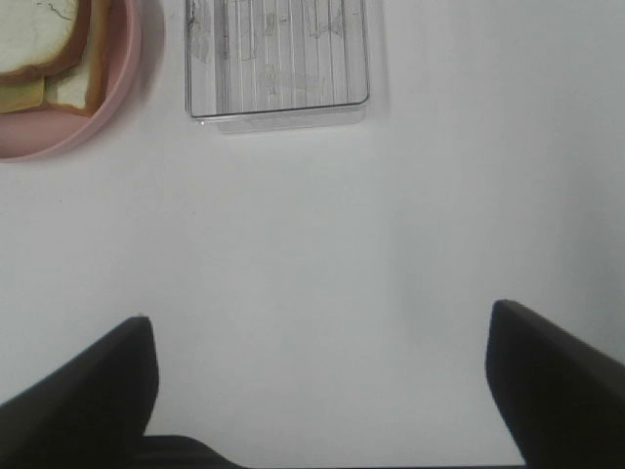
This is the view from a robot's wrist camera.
The spot at pixel (295, 238) — depth?
About 37.9 centimetres
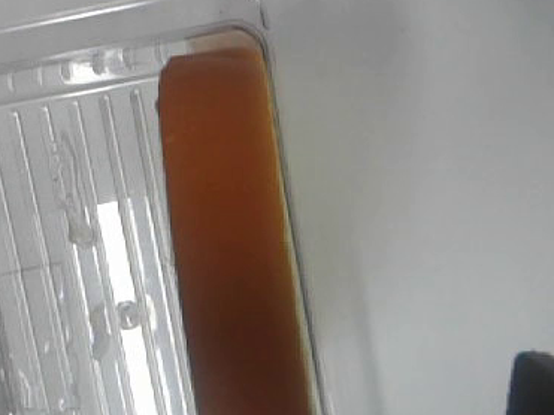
The spot at pixel (67, 315) — depth?
About 26.1 centimetres
